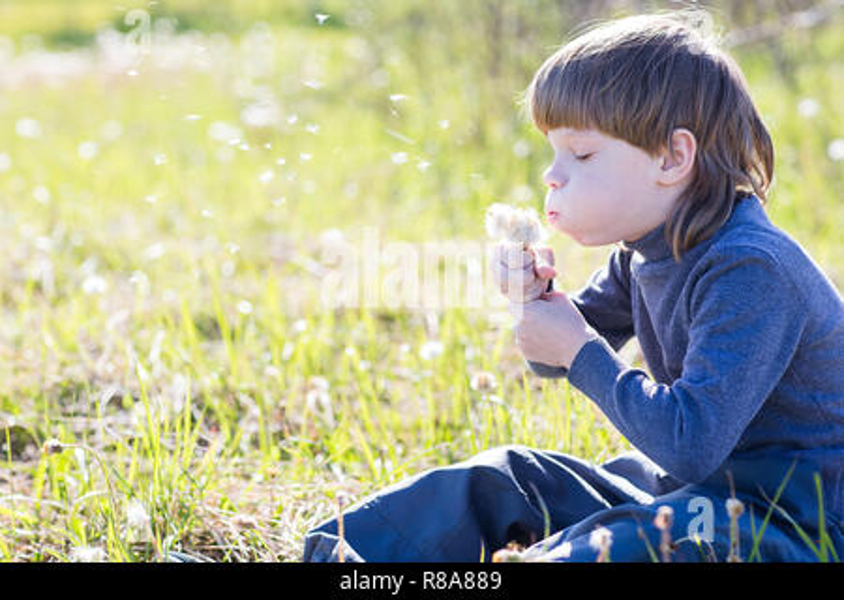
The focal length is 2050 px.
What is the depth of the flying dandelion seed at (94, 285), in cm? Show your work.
Opposite edges: (81, 285), (107, 285)
Real span ≈ 3.0 cm
Span in pixels = 107 - 81 = 26 px
Depth = focal length · real span / span in pixels = 2050 · 3.0 / 26 = 236.5 cm
